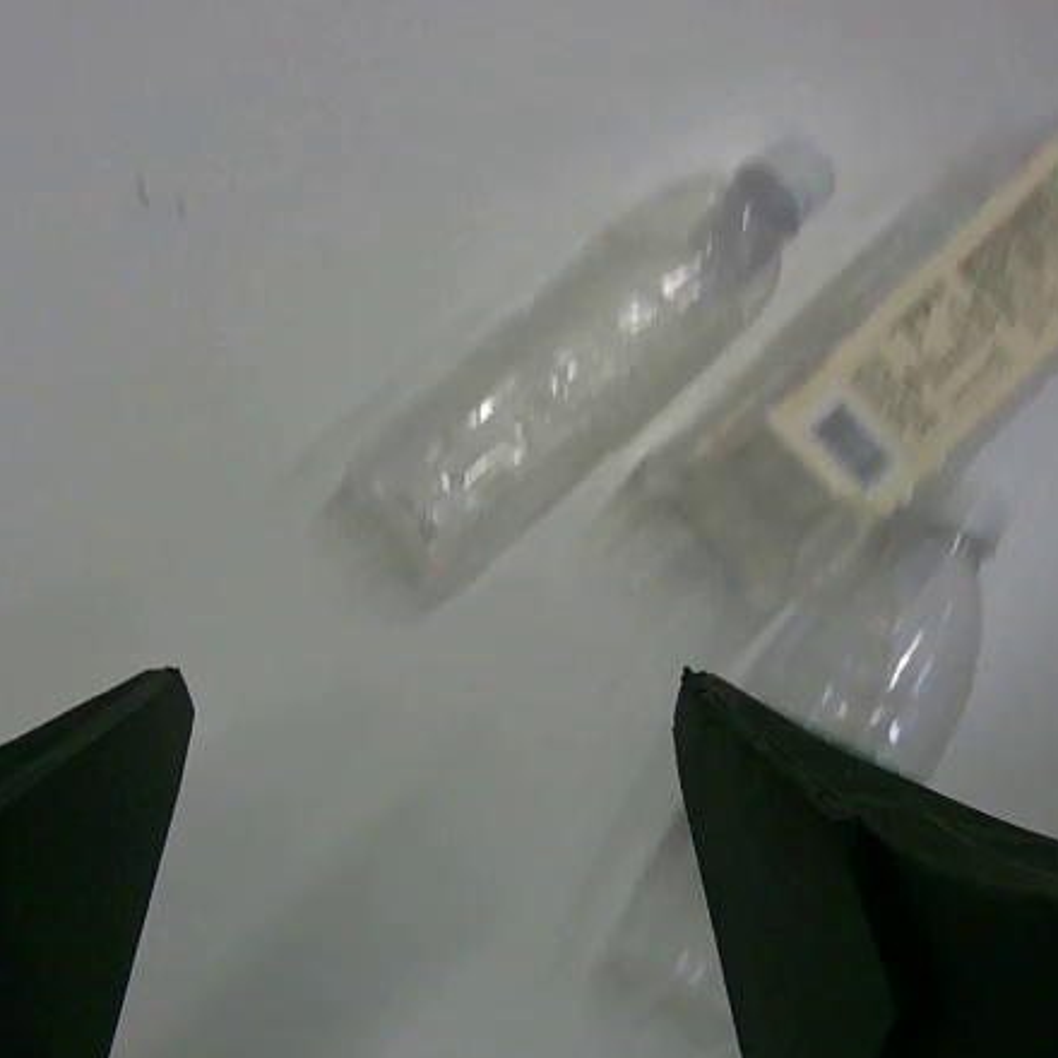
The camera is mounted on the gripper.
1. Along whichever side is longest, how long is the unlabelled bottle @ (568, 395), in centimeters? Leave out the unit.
25.2
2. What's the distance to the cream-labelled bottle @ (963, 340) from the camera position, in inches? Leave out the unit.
12.1
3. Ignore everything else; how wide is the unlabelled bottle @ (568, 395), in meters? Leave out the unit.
0.068
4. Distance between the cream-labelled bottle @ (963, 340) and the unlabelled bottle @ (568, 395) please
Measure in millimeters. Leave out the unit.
143
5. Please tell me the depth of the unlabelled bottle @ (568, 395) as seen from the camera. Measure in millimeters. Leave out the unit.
382
